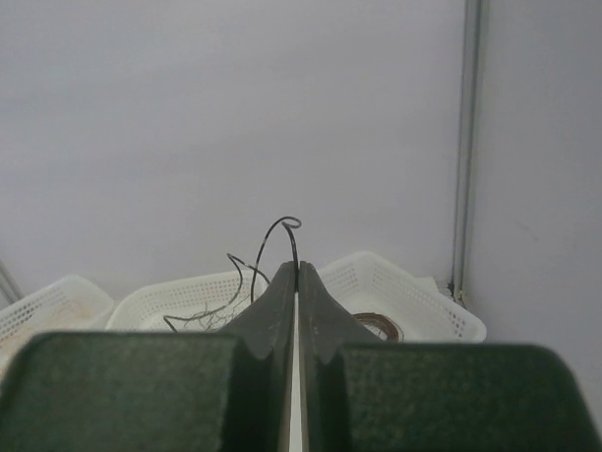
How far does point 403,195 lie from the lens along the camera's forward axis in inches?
33.17

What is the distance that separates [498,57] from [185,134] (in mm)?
595

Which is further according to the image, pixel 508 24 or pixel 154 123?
pixel 154 123

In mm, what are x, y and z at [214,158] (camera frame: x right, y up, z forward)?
(-186, 146, 825)

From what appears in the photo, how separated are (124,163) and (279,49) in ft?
1.386

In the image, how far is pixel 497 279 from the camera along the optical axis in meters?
0.704

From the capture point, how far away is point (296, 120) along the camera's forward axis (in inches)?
30.52

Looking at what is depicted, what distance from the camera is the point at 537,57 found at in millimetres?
497

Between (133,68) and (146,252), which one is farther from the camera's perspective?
(146,252)

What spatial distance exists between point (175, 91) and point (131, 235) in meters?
0.385

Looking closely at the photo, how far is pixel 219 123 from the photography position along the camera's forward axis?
0.787 meters

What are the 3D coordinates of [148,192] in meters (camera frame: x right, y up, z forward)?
(-0.353, 0.077, 0.879)

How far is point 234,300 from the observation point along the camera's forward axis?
95.8 centimetres

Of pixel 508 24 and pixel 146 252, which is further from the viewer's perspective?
pixel 146 252

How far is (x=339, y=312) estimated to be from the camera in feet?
0.306

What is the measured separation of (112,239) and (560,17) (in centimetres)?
96.3

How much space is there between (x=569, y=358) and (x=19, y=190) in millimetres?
1119

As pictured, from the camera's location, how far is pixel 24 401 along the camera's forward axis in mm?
31

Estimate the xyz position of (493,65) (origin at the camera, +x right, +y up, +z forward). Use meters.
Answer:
(0.318, 0.265, 0.633)

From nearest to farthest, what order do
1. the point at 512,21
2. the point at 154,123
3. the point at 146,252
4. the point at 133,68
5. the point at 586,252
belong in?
the point at 586,252, the point at 512,21, the point at 133,68, the point at 154,123, the point at 146,252

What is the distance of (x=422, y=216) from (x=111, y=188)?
0.714 meters

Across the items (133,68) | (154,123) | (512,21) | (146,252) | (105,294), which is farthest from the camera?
(146,252)

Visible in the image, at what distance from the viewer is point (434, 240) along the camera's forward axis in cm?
89.6
